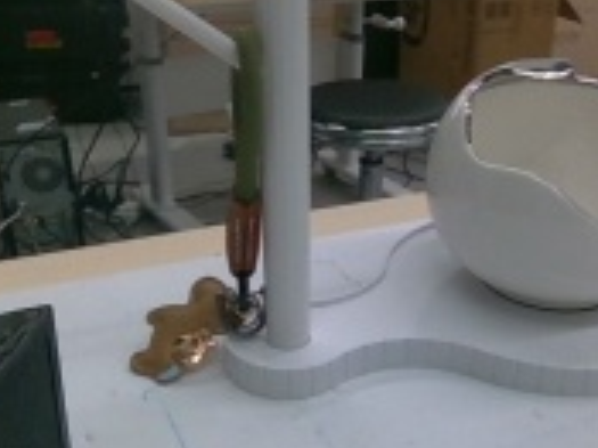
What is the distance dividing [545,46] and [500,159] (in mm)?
2011

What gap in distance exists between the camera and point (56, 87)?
8.980 ft

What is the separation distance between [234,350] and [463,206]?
124mm

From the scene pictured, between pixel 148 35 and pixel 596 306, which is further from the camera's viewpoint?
pixel 148 35

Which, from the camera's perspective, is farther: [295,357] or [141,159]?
[141,159]

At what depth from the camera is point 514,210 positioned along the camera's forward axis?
32.2 cm

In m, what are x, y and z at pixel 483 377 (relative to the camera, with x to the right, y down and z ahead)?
(0.085, 0.070, 0.329)

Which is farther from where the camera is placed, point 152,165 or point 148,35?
point 152,165

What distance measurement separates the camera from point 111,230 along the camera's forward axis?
6.367 feet

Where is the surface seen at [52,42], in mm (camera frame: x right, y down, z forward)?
(-840, -616, 2683)

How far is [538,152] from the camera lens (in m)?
0.406

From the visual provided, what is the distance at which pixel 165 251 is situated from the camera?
0.490 meters

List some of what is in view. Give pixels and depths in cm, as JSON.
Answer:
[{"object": "white post", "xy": [281, 111], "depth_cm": 28.7}, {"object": "small brown keychain", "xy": [189, 330], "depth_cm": 34.1}]

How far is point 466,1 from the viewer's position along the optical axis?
6.983 ft

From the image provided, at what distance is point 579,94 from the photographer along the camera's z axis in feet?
1.288

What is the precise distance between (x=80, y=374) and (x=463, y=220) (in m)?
0.189

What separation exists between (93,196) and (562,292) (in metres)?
1.885

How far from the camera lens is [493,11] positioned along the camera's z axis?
212.6 centimetres
